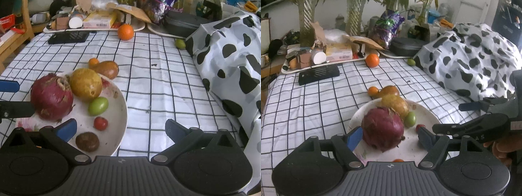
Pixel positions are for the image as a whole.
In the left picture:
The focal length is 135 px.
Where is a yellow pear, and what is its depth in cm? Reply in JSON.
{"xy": [85, 84], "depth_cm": 21.2}
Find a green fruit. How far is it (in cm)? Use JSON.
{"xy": [98, 105], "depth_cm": 21.7}
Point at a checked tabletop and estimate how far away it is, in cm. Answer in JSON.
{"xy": [159, 87], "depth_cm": 27.3}
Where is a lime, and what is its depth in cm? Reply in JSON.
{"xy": [180, 44], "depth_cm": 36.9}
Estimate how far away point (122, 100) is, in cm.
21.7
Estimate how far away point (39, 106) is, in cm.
17.3
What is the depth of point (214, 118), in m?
0.220
